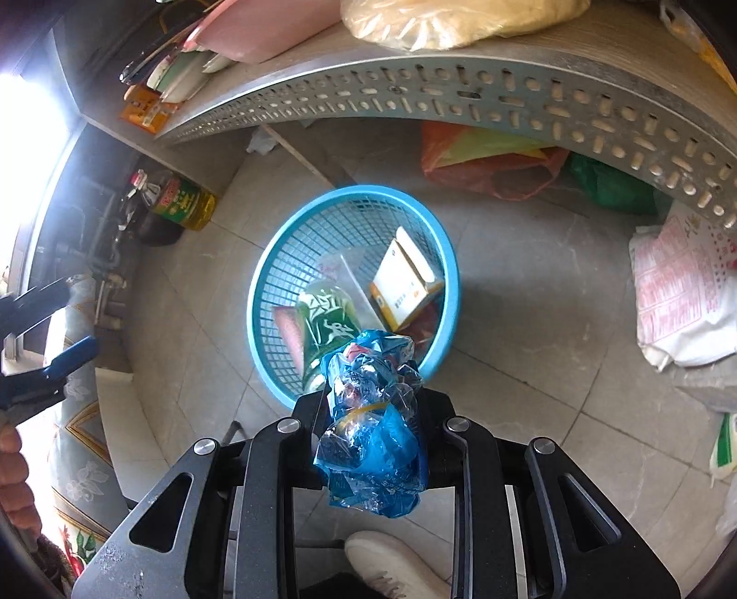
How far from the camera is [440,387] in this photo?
41.4 cm

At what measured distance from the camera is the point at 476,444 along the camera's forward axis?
0.065m

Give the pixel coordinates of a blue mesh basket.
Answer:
(258,295)

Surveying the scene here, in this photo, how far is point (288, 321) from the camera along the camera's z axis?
0.341 m

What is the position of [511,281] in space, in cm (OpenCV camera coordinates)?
(20.7, -3.3, 40.4)

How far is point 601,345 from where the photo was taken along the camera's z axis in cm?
32.0

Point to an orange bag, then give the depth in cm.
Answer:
(488, 161), 35.9 cm

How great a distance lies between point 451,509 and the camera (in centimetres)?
35.5

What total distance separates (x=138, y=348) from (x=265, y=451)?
1.436 metres

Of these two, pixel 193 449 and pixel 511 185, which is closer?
pixel 193 449

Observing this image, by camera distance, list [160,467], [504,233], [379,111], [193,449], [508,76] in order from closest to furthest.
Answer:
[193,449] < [508,76] < [379,111] < [504,233] < [160,467]

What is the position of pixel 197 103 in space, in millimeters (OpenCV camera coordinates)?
(-323, -359, 335)

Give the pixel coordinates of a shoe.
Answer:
(392, 566)

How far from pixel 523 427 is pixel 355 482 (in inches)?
14.95

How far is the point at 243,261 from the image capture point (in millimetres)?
705

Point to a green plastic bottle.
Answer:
(327,317)

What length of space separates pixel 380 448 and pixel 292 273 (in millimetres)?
336

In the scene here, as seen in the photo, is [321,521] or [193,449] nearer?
[193,449]

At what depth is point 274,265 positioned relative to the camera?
350mm

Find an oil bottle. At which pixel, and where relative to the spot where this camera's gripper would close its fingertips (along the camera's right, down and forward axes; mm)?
(184, 202), offset (-669, -382, 637)

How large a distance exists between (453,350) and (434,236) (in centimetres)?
22.8

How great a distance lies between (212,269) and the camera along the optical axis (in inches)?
30.40

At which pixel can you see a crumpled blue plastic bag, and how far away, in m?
(373, 423), 0.072 m
